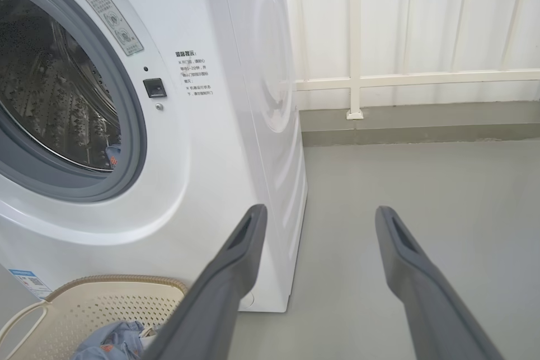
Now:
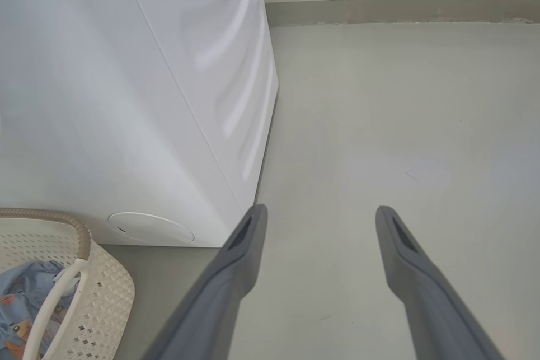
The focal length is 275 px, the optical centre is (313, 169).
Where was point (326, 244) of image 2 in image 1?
[351, 312]
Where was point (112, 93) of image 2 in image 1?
[247, 201]
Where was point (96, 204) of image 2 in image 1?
[197, 270]
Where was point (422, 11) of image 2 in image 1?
[414, 135]
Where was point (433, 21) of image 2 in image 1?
[424, 142]
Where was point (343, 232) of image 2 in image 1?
[363, 303]
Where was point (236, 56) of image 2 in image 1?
[290, 176]
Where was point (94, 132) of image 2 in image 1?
[226, 221]
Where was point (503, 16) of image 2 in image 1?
[477, 137]
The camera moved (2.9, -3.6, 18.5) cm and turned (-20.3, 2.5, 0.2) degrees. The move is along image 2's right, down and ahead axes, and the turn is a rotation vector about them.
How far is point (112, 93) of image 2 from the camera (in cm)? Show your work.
Same point in image 1: (247, 201)
Lens distortion: too large to triangulate
Estimated depth: about 18.2 cm
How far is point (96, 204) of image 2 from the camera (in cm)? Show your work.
Same point in image 1: (197, 270)
Lens distortion: too large to triangulate
Estimated depth: about 30.8 cm
